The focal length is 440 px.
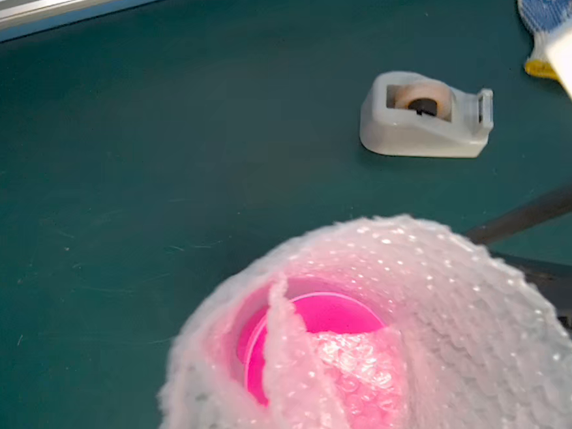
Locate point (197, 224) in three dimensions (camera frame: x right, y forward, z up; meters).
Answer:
(-0.084, 0.411, -0.009)

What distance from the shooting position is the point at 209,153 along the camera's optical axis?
42.4cm

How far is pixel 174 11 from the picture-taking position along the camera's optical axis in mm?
453

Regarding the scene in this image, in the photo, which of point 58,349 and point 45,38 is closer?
point 58,349

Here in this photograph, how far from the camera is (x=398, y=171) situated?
1.382 feet

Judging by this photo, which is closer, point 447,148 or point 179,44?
point 447,148

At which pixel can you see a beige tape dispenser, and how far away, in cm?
[424,115], 38.7 cm

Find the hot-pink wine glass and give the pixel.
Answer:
[316, 315]

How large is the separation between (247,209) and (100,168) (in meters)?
0.148

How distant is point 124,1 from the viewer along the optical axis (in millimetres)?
442

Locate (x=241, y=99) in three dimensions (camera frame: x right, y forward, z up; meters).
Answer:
(-0.045, 0.435, 0.108)

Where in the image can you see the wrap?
(463, 349)

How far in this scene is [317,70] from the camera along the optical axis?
0.441 meters

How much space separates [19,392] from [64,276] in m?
0.099

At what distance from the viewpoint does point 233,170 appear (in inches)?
16.57

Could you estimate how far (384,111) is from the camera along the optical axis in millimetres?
383

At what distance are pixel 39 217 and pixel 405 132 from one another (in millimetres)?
348

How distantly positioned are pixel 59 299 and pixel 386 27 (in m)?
0.404

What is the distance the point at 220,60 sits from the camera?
0.443m
